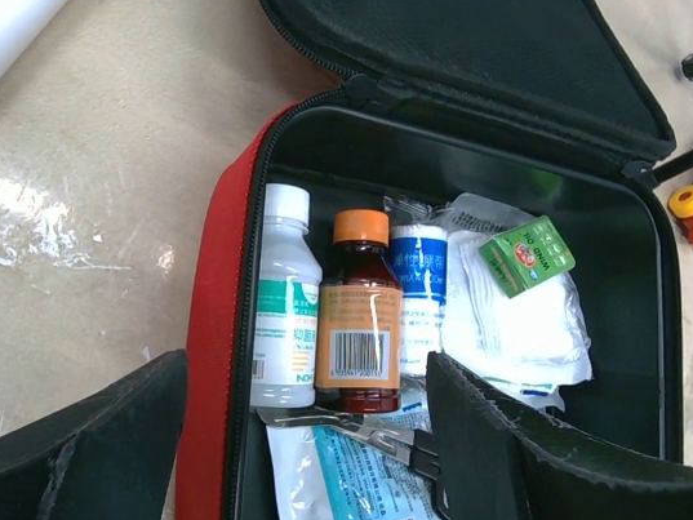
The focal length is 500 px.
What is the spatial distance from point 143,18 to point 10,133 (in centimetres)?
8.7

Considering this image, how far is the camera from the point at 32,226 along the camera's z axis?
0.218m

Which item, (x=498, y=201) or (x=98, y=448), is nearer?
(x=98, y=448)

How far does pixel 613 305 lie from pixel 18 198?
330 millimetres

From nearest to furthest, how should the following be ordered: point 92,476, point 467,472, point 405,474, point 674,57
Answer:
point 92,476
point 467,472
point 405,474
point 674,57

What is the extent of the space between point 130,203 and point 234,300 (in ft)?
0.315

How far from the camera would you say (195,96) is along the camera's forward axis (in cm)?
26.0

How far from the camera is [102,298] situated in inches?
8.98

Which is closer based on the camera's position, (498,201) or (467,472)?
(467,472)

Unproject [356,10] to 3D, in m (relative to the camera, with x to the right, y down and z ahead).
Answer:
(0.004, -0.103, 0.211)

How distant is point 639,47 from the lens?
0.447 meters

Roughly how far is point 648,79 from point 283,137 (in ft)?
1.245

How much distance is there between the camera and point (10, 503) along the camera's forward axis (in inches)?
2.47

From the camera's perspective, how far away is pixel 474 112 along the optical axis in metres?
0.235

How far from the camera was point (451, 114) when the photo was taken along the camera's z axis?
0.232 meters

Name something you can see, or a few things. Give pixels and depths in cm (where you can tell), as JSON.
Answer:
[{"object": "amber bottle", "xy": [359, 315], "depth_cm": 23.8}, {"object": "open medicine kit", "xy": [210, 354]}, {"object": "white bottle", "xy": [284, 302], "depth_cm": 22.1}]

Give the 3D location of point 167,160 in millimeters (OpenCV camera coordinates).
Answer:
(-89, -49, 249)

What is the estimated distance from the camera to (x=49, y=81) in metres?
0.228
